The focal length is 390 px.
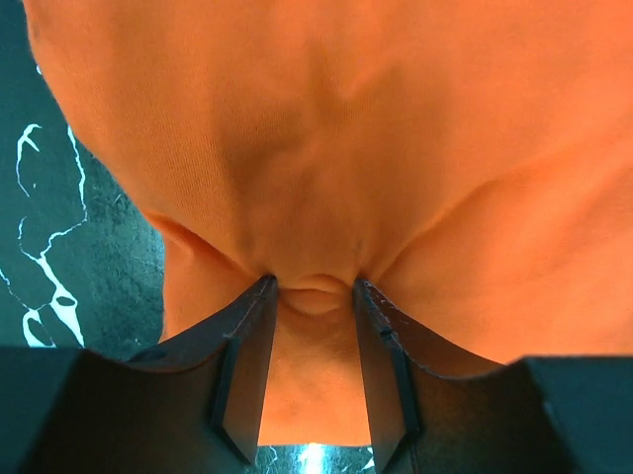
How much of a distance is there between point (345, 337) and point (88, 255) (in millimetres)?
108

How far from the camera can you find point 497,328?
0.141 meters

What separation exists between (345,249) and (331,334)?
3.5cm

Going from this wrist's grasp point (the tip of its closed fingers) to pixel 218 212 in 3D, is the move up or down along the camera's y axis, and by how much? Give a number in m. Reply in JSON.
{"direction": "up", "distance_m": 0.028}

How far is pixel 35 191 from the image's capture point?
0.145 meters

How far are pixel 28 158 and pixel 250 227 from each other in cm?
9.0

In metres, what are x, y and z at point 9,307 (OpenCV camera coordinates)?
(-0.129, 0.028, 0.159)

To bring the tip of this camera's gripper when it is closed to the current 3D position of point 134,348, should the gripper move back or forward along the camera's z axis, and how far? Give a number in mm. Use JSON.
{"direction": "forward", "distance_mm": 19}

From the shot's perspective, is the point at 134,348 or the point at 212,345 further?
the point at 134,348

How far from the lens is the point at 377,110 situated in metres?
0.119

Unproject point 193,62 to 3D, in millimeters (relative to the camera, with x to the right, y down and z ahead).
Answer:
(-37, -53, 114)

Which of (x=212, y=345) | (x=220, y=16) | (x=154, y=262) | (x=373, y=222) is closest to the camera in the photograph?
(x=212, y=345)

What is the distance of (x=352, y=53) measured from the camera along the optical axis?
0.372ft

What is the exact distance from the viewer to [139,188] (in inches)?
4.86

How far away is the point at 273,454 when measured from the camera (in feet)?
0.629

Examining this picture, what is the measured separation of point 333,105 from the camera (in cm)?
11.9

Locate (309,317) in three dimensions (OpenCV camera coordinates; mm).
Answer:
(-3, 29, 143)

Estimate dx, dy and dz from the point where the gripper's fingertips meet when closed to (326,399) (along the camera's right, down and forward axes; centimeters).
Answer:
(0.5, 4.3, 0.2)

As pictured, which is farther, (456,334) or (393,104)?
(456,334)

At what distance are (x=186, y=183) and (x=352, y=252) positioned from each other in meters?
0.059

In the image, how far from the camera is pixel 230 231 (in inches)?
5.01

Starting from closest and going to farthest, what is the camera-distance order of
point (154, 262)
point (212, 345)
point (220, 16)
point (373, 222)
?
1. point (212, 345)
2. point (220, 16)
3. point (373, 222)
4. point (154, 262)

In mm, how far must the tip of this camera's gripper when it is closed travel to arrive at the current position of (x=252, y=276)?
26

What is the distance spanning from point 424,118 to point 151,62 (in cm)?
8.3

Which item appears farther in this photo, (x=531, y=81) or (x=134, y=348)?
(x=134, y=348)

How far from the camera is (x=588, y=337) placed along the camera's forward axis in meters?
0.144

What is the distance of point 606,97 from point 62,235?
197mm
